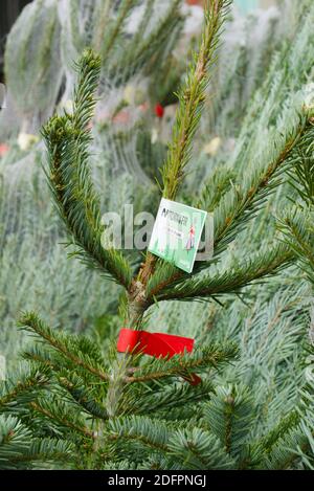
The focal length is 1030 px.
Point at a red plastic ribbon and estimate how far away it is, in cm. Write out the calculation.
Pixel: (156, 346)
Edges: (119, 334), (200, 378)
Size in the image = sqrt((200 - 119)**2 + (378 - 334)**2) = 92 px
Actual size ~ 11.4 cm
Depth = focal length * actual size / size in the image = 1030 * 11.4 / 92 = 127.6 cm
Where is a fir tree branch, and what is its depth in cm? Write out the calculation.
Pixel: (77, 177)
Edges: (84, 53), (107, 275)
Size in the image = sqrt((107 - 84)**2 + (275 - 53)**2) = 223 px
Actual size ~ 26.2 cm
Depth = focal length * actual size / size in the image = 1030 * 26.2 / 223 = 121.0 cm
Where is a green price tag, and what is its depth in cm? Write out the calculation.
Pixel: (177, 233)
Edges: (177, 266), (178, 203)
Size in the image = sqrt((178 - 177)**2 + (266 - 203)**2) = 63 px
Actual size ~ 7.5 cm
Depth = focal length * actual size / size in the image = 1030 * 7.5 / 63 = 122.6 cm
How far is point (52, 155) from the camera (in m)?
1.162
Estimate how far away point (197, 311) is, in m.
1.701
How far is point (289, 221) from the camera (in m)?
1.106
